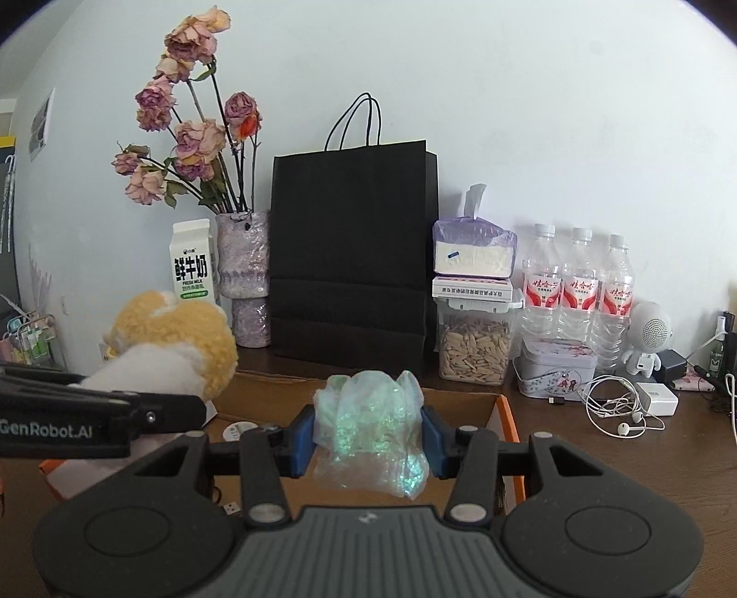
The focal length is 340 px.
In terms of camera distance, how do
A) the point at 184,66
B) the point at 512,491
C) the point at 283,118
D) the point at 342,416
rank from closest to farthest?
1. the point at 342,416
2. the point at 512,491
3. the point at 184,66
4. the point at 283,118

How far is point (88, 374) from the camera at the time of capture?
1.16 meters

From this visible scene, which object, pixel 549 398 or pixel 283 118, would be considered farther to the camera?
pixel 283 118

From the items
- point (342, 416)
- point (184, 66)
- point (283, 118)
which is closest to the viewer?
point (342, 416)

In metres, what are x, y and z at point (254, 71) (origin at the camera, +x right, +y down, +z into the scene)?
(-0.234, -0.538, 0.527)

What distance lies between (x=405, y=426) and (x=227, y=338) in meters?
0.12

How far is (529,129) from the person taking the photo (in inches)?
16.58

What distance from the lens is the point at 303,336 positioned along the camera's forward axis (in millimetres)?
538

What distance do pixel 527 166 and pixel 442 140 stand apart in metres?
0.14

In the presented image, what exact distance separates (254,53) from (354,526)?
0.81 m

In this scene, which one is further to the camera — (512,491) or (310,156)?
(310,156)

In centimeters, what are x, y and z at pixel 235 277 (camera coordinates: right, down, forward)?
(-22.2, -9.1, 53.7)

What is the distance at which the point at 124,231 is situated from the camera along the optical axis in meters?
0.80

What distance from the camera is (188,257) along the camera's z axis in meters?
0.51

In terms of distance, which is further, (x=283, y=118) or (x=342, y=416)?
(x=283, y=118)

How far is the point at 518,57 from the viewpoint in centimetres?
38.0

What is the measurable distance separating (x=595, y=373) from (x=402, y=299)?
0.32 meters

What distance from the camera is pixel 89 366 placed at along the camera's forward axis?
1136 mm

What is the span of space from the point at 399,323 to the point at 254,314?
0.26 m

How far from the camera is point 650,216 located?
38.7 cm

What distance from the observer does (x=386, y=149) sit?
412 millimetres

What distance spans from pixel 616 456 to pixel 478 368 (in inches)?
8.72

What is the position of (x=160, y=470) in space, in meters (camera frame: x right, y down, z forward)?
(-0.053, 0.035, 0.070)
